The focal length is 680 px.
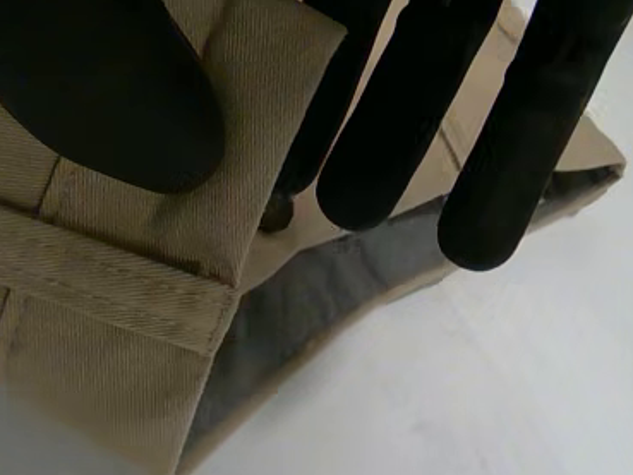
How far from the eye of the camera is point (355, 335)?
8.44 inches

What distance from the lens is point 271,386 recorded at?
0.611 ft

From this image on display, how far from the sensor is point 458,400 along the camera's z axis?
22.8cm

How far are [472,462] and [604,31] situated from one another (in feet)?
0.483

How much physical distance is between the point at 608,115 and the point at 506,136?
0.342 m

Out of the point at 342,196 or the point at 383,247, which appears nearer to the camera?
the point at 342,196

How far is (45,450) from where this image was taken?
0.143 meters

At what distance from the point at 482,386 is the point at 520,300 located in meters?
0.052

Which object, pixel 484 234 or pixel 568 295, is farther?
pixel 568 295

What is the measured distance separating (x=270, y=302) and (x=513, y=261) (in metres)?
0.129

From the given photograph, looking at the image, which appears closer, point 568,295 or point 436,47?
point 436,47

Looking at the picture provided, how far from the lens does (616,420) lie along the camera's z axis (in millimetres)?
276

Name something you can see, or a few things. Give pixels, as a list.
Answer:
- waistband (249,148)

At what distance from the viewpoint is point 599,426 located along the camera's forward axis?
26.8cm

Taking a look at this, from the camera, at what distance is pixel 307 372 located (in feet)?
0.643

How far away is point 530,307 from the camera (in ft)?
0.914

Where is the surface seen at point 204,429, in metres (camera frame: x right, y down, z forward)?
(-0.028, 0.048, 0.168)

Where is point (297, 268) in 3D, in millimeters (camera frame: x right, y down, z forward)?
(-6, 10, 213)
